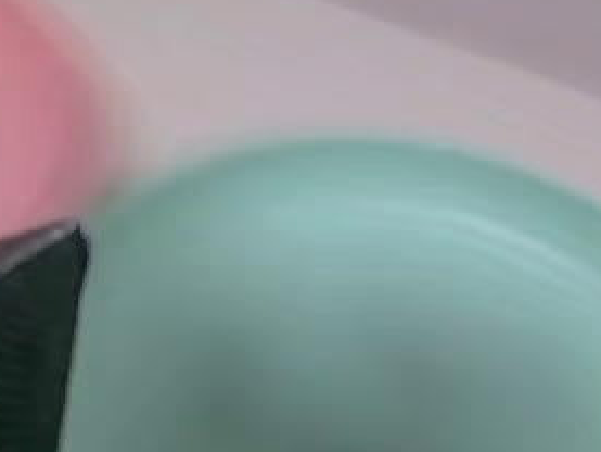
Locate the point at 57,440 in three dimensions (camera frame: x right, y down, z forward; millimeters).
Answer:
(-25, 22, 89)

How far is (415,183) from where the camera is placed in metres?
0.261

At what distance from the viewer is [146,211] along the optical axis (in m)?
0.227

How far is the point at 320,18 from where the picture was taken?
0.348 meters

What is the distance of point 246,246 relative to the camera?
0.757 ft

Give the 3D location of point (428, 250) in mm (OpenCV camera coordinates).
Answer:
(37, 7, 248)

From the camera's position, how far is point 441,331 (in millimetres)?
228

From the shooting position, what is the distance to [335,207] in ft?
0.818

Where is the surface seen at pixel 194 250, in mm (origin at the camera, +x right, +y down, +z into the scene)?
(-28, 6, 225)

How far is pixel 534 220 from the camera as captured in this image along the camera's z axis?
0.258m

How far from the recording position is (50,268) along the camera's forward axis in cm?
8.9

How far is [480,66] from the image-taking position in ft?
1.129
